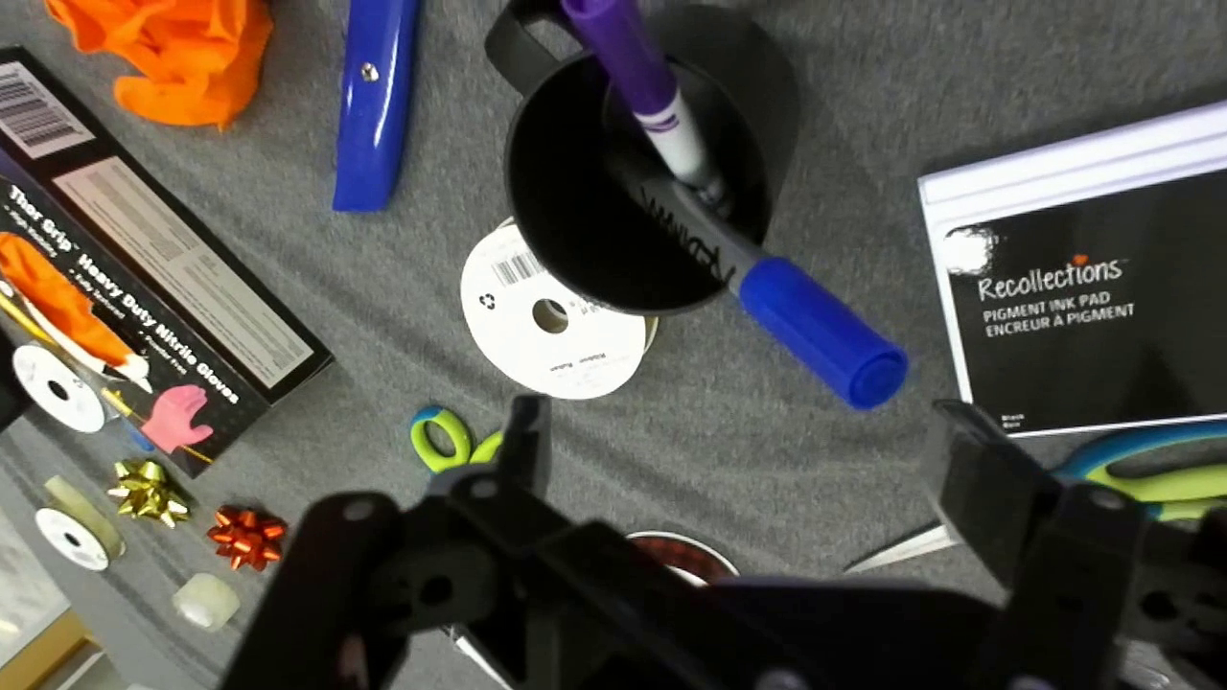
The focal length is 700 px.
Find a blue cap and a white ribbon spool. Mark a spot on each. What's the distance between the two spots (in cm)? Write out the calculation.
Blue cap: pixel (815, 327), depth ≈ 15.8 cm
White ribbon spool: pixel (518, 315), depth ≈ 36.5 cm
Difference across the image ≈ 9.6 cm
Depth difference = 36.5 − 15.8 = 20.7 cm
Distance = √(difference across the image² + depth difference²) = √(9.6² + 20.7²) = 22.8 cm
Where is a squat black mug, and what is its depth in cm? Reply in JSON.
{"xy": [567, 183], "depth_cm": 24.5}
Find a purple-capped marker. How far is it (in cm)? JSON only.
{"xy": [628, 58], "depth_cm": 16.1}
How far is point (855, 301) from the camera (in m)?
0.308
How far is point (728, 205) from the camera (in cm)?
22.2
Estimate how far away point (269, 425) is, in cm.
52.4
